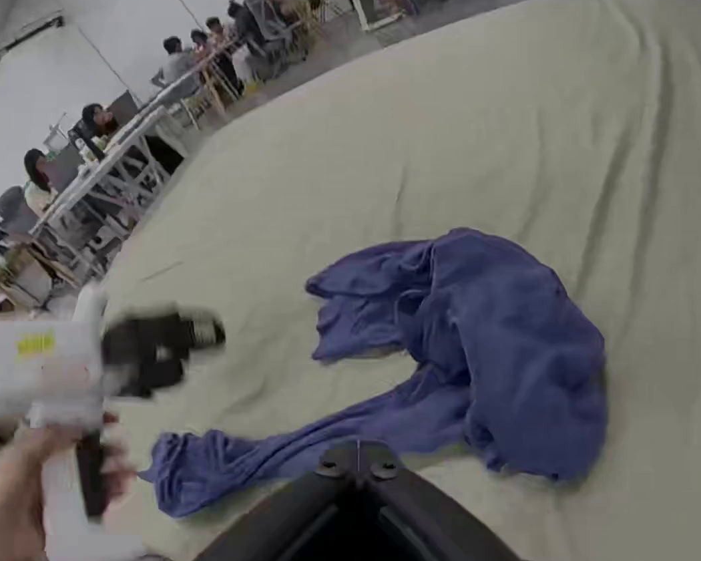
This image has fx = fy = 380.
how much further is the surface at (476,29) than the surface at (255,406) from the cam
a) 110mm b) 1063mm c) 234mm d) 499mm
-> d
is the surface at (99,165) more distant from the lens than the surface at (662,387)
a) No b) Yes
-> b
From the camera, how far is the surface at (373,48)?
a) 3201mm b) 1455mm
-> a
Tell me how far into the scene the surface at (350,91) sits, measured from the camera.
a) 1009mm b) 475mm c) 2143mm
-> a
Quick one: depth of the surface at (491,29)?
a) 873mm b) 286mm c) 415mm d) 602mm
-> a
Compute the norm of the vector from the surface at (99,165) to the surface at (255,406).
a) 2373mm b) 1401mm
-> b
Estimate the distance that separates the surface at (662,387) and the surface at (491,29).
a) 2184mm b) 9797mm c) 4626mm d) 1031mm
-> d
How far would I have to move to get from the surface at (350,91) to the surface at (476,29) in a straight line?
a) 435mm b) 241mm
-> a
